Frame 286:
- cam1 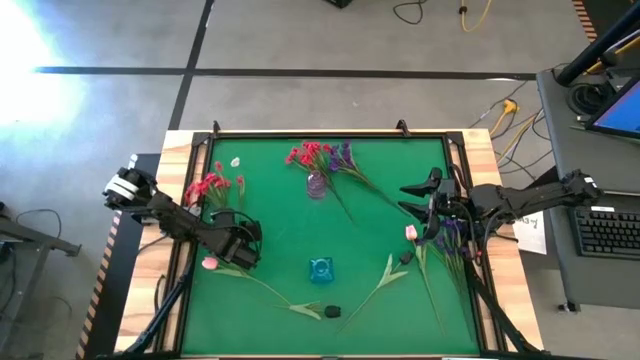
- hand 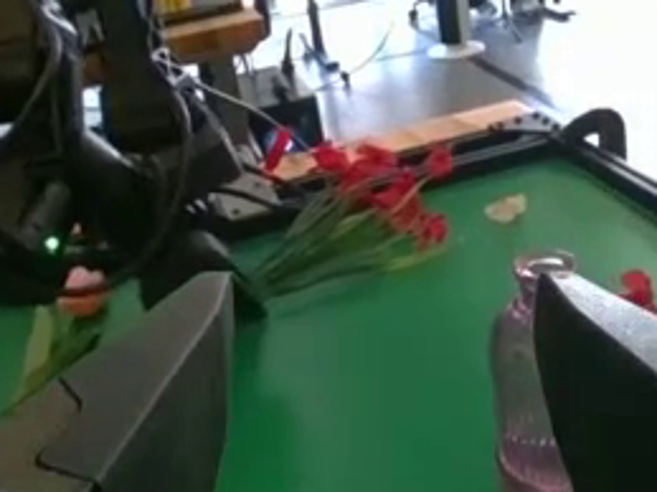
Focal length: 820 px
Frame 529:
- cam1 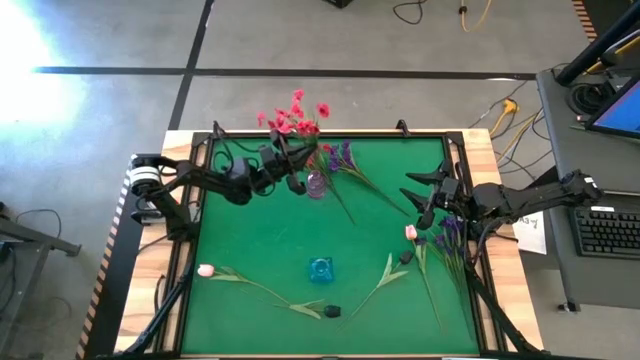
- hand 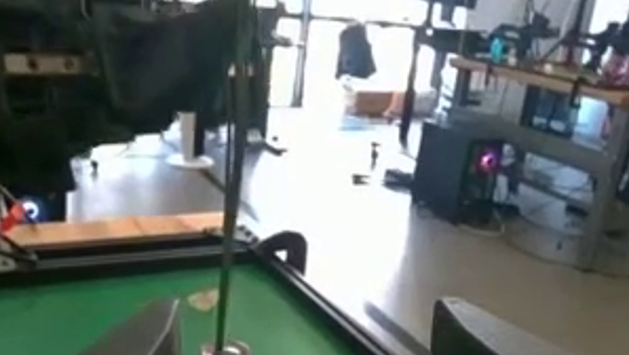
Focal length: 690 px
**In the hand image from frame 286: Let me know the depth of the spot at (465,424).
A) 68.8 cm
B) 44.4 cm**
B)

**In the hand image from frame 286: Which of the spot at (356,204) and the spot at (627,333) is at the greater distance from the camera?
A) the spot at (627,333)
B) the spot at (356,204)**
B)

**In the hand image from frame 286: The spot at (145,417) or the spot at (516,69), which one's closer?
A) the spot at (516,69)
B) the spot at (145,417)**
B)

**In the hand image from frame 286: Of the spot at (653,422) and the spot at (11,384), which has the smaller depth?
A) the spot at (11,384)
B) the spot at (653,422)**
B)

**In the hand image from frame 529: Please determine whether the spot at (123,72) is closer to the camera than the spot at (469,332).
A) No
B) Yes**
A)

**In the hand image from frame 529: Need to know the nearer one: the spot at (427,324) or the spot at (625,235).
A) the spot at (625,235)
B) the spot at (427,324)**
B)

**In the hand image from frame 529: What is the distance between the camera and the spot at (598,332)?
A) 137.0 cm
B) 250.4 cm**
B)

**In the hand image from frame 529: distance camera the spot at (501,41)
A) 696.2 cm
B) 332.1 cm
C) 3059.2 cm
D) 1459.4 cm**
B)

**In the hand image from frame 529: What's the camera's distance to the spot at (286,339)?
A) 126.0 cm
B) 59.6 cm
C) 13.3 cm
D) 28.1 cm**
B)

